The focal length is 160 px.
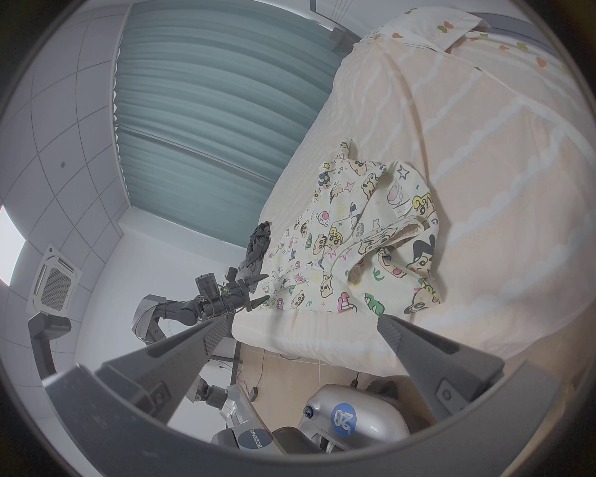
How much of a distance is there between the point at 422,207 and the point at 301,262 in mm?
322

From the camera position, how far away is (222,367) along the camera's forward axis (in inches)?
79.85

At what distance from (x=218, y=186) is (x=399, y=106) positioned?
2.203 meters

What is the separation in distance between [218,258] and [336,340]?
116.28 inches

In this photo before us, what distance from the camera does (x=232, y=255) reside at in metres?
2.913

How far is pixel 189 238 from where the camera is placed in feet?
8.556

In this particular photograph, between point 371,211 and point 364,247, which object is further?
point 371,211

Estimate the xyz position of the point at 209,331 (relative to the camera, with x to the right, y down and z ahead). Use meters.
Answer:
(-0.046, 0.048, 0.070)

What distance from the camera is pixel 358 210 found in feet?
0.914

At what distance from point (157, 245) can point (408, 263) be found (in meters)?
3.342

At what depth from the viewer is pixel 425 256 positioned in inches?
5.45

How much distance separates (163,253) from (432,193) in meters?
3.298

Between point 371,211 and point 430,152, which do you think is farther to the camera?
point 371,211

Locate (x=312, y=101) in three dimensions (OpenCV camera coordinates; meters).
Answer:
(0.140, -1.280, 1.217)

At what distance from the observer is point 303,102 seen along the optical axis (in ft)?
4.046

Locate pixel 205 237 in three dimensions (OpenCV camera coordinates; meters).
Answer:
(-1.725, -0.027, 2.777)

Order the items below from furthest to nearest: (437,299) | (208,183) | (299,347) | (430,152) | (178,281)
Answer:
(178,281) → (208,183) → (299,347) → (430,152) → (437,299)

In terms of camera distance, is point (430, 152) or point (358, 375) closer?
point (430, 152)

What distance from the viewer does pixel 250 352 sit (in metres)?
1.891

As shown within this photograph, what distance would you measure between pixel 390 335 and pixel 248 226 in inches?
103.54

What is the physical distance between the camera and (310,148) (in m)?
0.851

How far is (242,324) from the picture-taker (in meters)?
0.865

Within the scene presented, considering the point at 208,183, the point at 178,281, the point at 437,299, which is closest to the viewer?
the point at 437,299
